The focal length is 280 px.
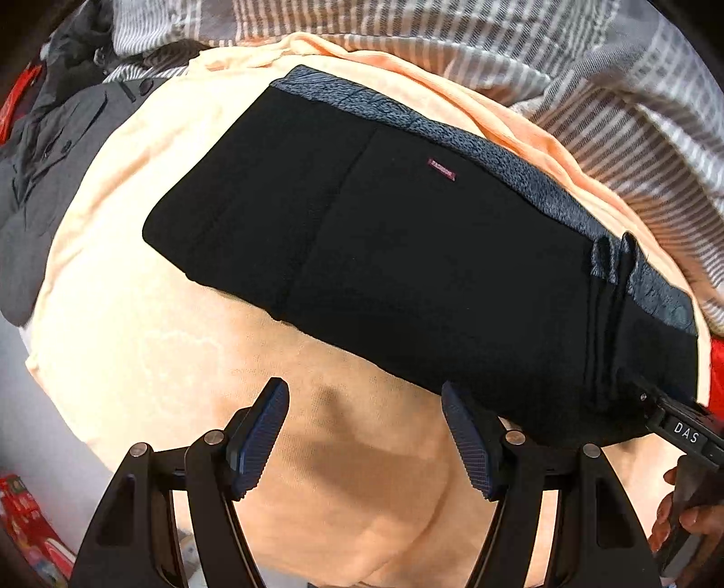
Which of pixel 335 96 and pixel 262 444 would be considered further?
pixel 335 96

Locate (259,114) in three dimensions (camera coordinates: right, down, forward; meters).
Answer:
(-0.077, -0.146, 0.159)

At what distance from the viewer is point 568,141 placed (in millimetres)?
199

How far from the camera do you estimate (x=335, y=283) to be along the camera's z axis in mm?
154

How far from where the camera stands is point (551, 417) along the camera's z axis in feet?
0.53

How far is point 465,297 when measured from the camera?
0.17 m

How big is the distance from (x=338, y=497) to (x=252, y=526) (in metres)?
0.07

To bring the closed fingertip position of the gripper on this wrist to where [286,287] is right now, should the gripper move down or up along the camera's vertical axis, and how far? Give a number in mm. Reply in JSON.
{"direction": "up", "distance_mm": 47}

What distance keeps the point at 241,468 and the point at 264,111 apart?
0.22 m

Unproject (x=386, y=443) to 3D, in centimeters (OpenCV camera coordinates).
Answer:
(1.5, 8.8, 17.0)

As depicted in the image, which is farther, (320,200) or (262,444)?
(320,200)

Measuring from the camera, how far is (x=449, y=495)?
0.17 m

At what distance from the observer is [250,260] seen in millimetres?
148

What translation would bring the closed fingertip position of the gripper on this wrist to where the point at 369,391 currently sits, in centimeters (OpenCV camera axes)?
(0.3, 1.7, 4.3)

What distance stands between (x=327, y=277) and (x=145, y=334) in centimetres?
14.7

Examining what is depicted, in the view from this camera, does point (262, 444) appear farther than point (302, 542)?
No

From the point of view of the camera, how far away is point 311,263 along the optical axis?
153 mm

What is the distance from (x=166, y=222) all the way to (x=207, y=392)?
0.11 meters

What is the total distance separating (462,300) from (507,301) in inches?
1.44

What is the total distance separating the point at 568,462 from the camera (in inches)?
2.28

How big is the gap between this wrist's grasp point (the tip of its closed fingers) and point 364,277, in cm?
6.0

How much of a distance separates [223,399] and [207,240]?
10.3 cm

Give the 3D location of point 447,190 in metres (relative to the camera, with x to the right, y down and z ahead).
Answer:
(0.058, -0.084, 0.177)

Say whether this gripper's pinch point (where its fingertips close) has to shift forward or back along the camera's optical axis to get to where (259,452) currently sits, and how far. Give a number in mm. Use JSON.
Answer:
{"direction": "back", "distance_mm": 54}

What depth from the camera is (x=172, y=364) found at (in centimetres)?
16.1
